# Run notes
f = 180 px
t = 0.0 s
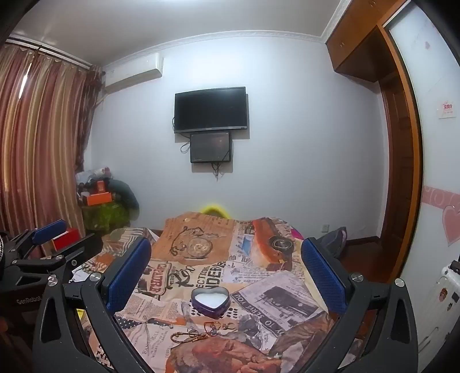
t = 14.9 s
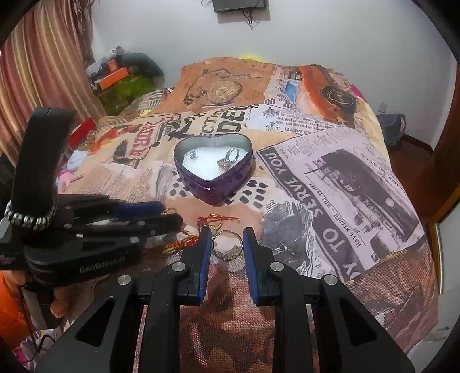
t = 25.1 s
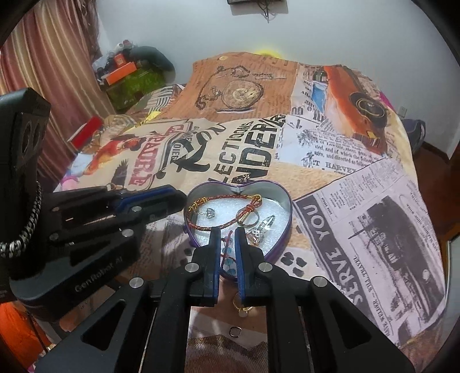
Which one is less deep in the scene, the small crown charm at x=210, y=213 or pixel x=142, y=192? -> Pixel x=142, y=192, by the look of it.
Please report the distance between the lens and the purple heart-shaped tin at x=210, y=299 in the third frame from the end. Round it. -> It's roughly 0.4 m from the lens.
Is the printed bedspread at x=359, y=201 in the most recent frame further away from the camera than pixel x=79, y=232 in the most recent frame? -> yes
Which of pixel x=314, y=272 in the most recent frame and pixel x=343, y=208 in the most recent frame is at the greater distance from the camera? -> Pixel x=343, y=208 in the most recent frame lies farther out.
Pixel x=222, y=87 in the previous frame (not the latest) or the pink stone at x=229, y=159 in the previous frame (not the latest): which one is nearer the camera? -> The pink stone at x=229, y=159 in the previous frame (not the latest) is closest.
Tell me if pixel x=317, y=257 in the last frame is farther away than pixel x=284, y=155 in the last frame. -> no
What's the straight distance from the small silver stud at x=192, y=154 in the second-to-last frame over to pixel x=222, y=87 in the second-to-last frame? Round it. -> 0.5 m or so.
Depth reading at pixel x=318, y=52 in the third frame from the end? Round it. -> 1.4 m, roughly.
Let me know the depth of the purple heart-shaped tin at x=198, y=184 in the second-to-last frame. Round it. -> Around 0.2 m.
